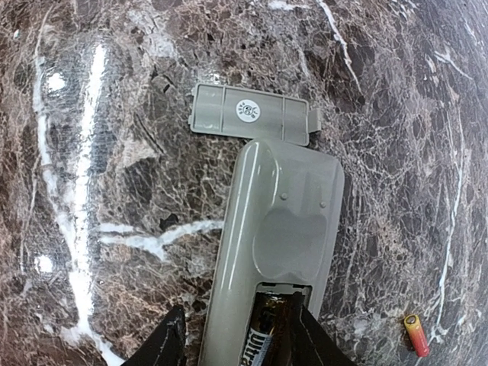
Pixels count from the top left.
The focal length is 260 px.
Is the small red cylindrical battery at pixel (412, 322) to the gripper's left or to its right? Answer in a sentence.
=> To grasp the small red cylindrical battery at pixel (412, 322), the jaws have to slide right.
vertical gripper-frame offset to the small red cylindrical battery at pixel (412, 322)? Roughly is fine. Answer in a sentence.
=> Looking through the wrist camera, the vertical separation between the gripper's forward line and the small red cylindrical battery at pixel (412, 322) is 5 cm down.
